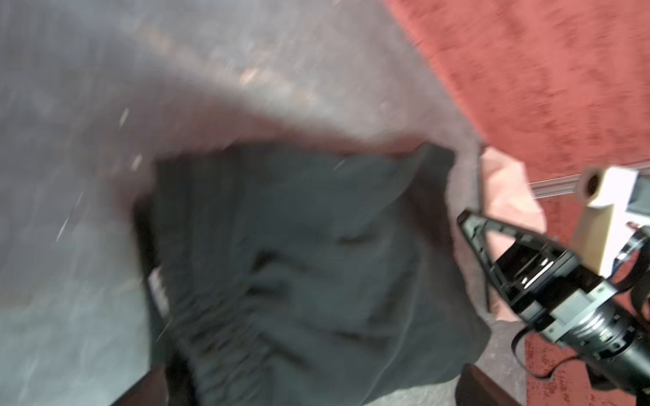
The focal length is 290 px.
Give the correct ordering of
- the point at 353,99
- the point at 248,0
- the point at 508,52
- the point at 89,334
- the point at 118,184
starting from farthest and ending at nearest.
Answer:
the point at 508,52 > the point at 353,99 > the point at 248,0 > the point at 118,184 > the point at 89,334

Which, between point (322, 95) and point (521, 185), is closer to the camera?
point (322, 95)

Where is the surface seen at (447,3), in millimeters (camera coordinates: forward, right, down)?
(499, 198, -302)

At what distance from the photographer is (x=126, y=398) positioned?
2.95 inches

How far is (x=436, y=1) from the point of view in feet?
1.645

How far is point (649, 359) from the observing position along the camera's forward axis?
0.827 feet

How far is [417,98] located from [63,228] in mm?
488

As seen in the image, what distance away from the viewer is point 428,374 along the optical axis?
372 mm

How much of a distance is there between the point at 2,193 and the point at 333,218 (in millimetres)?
218

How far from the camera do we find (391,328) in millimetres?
299

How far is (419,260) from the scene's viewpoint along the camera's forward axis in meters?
0.364

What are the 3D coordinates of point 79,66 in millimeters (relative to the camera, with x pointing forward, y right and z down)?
(184, -156, -81)

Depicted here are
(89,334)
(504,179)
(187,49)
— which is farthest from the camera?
(504,179)

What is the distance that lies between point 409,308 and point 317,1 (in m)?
0.350

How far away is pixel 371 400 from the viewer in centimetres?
31.3

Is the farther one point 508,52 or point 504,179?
point 504,179

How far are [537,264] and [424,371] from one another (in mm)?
190

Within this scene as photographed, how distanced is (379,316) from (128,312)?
8.60 inches

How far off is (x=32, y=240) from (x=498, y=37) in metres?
0.657

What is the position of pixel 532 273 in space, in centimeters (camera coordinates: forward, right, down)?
(26.0, 17.9, 5.7)

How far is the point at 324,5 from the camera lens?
1.206ft

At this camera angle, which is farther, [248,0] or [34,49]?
[248,0]

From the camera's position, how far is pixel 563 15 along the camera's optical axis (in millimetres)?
481
